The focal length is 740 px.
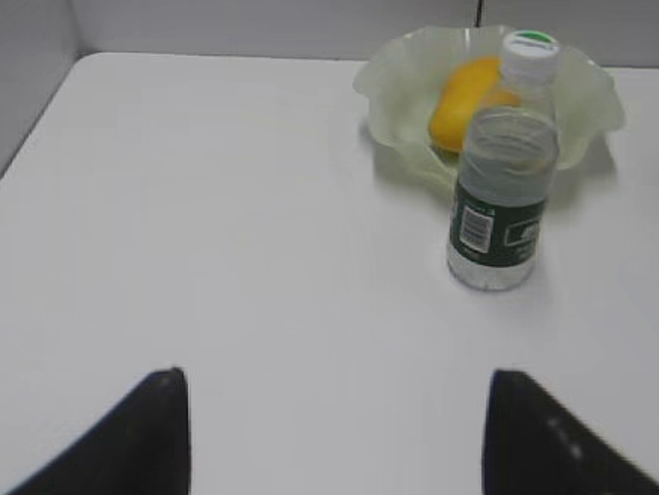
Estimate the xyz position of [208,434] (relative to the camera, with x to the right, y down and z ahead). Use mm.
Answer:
(-69, 106, 426)

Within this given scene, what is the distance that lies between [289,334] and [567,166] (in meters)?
0.23

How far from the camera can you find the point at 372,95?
595mm

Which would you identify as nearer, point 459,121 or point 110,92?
point 459,121

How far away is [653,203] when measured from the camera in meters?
0.57

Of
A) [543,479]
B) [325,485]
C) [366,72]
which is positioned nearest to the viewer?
[543,479]

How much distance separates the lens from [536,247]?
53.6 centimetres

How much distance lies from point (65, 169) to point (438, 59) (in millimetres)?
333

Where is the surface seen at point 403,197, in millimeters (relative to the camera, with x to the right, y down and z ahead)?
(58, -39, 577)

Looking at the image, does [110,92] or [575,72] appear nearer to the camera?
[575,72]

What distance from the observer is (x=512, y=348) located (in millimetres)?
470

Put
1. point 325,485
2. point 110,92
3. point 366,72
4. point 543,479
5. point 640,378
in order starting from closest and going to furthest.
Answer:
point 543,479 < point 325,485 < point 640,378 < point 366,72 < point 110,92

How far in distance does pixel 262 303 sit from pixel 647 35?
0.45 metres

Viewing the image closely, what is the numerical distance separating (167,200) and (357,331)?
0.19 m

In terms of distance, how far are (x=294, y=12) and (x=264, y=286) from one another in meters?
0.31

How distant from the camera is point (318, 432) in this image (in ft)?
1.40

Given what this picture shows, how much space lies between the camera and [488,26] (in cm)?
68.7

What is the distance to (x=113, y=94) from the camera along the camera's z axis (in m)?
0.68

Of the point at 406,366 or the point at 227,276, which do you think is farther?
the point at 227,276

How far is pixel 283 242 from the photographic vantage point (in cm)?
54.0

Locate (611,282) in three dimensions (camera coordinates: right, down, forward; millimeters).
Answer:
(192, 23, 511)

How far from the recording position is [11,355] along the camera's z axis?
1.525 feet

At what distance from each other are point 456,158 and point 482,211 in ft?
0.47
